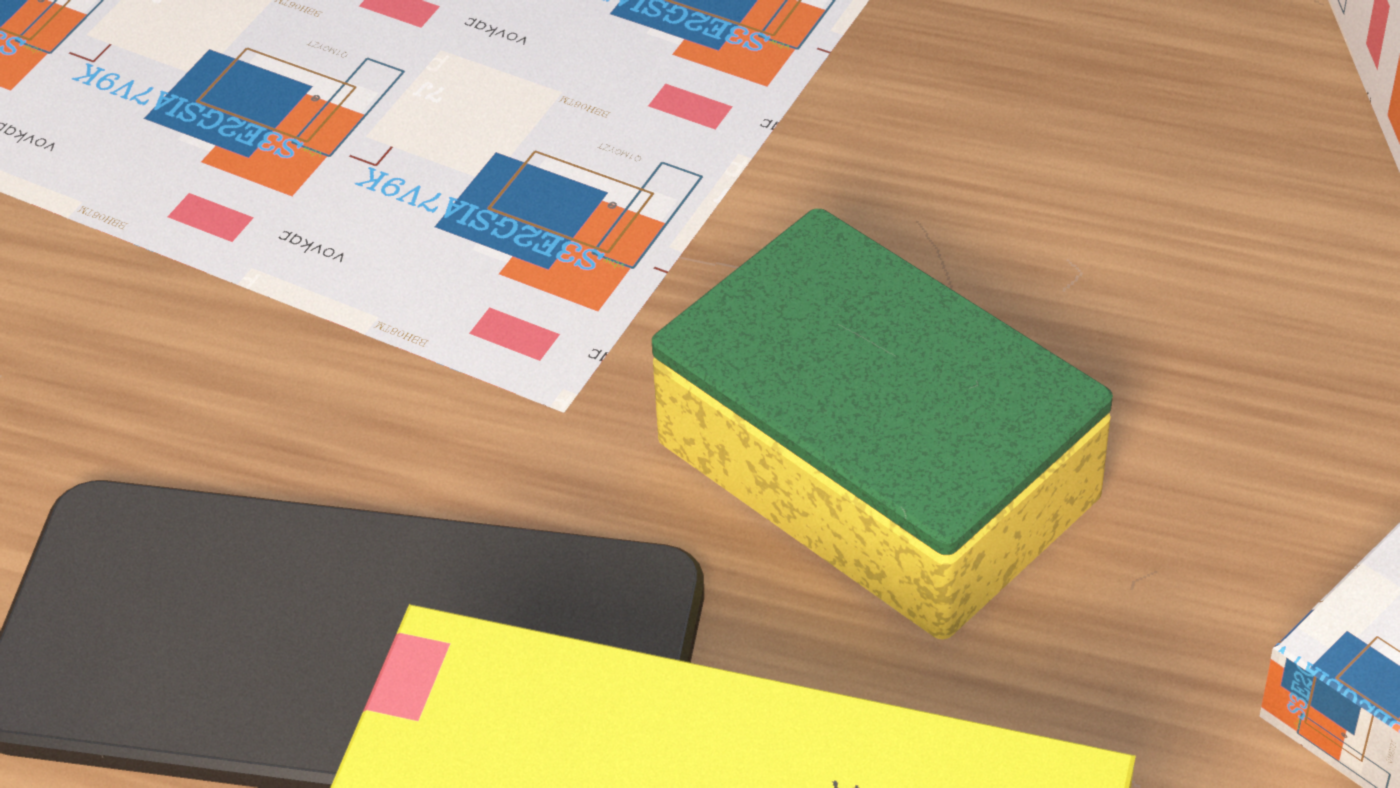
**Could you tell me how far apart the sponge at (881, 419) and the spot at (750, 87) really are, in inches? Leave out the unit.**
6.0

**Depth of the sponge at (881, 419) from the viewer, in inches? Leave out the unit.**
24.0

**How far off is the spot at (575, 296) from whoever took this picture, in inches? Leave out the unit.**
27.0

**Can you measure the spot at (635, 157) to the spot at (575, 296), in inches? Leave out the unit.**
1.9

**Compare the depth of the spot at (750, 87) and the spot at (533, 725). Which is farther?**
spot at (750, 87)

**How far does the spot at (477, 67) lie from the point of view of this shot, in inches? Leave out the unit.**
29.1

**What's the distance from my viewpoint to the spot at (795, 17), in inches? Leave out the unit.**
29.5

